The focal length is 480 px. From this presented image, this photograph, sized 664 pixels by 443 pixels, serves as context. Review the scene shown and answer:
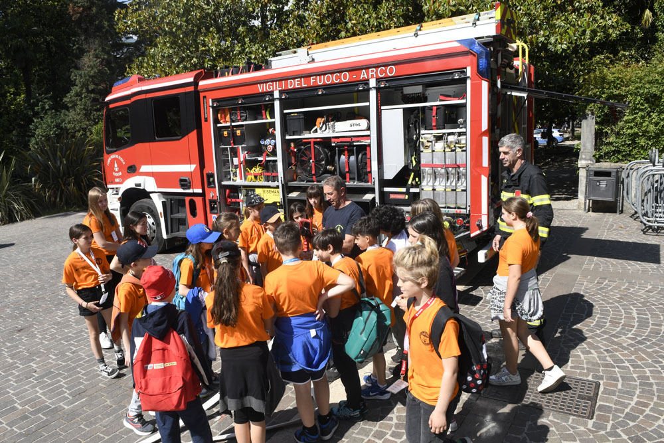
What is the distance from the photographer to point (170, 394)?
9.77ft

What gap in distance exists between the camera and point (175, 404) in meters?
2.98

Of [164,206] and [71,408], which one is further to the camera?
[164,206]

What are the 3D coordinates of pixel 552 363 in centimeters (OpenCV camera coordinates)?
(180, 116, 396)

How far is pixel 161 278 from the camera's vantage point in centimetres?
307

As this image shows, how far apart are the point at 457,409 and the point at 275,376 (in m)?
1.59

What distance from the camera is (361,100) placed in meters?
7.21

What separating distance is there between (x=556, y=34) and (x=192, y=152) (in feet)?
27.6

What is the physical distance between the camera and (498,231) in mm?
5332

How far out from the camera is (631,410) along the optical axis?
377cm

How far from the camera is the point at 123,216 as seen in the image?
9945 millimetres

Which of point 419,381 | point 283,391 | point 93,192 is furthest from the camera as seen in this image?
point 93,192

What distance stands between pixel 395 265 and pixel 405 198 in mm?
3896

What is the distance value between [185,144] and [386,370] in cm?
589

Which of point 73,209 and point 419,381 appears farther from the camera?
point 73,209

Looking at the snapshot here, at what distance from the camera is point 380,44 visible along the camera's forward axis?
7.49 m

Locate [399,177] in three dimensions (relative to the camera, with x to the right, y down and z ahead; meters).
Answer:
(0.95, -0.62, 6.82)

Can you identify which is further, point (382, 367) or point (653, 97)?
point (653, 97)

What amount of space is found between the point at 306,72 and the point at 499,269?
13.9ft

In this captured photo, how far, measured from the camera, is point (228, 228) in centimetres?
468

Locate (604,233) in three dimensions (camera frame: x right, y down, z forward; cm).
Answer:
(522, 23, 927)

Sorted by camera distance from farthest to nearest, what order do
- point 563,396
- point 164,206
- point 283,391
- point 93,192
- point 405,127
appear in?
1. point 164,206
2. point 405,127
3. point 93,192
4. point 563,396
5. point 283,391

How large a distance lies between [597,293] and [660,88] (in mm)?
7721
